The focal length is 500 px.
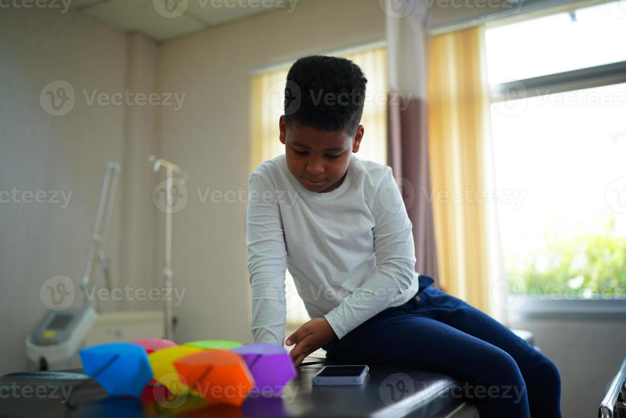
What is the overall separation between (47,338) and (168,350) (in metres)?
2.22

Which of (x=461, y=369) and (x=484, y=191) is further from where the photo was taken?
(x=484, y=191)

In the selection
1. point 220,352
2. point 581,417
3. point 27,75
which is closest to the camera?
point 220,352

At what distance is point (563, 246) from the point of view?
8.87 feet

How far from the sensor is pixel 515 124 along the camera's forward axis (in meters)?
2.89

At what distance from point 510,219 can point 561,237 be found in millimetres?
271

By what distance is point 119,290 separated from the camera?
3.70 meters

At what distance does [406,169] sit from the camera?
2646 millimetres

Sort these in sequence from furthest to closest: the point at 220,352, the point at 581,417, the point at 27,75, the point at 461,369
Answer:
the point at 27,75
the point at 581,417
the point at 461,369
the point at 220,352

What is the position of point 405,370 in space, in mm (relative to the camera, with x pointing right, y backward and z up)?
(174, -946, -303)

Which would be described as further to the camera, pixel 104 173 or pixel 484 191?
pixel 104 173

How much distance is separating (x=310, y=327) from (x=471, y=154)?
2032 millimetres

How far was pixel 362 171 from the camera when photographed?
1240 mm

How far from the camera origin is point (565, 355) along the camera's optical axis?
252 centimetres

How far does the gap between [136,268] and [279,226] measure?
9.29 feet

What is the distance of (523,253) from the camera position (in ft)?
9.16

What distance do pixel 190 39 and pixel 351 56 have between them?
1.43 m

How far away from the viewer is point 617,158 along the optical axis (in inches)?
104

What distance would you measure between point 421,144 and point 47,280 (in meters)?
2.47

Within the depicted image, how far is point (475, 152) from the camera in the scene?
2760 mm

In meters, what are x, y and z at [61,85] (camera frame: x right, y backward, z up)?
(-1.70, -3.40, 0.83)

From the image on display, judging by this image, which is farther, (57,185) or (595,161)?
(57,185)

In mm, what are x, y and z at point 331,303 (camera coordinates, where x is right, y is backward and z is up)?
(42, -1169, -220)
